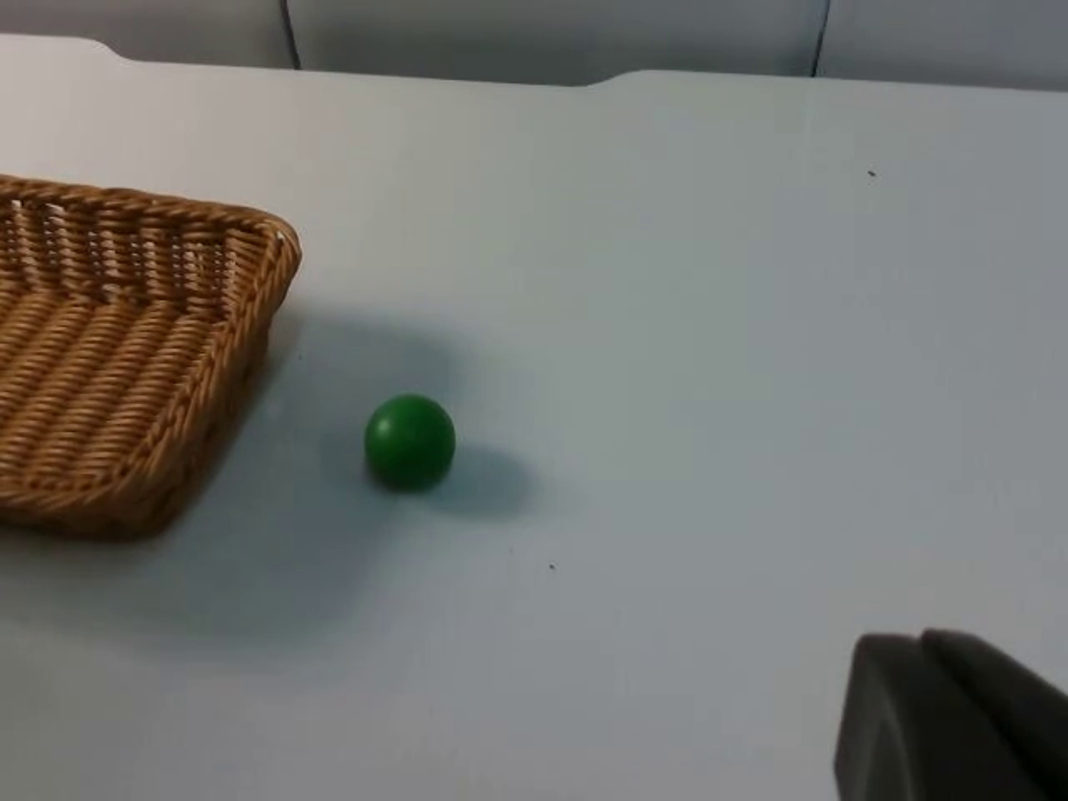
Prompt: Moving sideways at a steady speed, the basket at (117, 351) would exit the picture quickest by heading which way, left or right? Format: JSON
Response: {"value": "left"}

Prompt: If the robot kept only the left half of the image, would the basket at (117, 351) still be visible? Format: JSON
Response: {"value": "yes"}

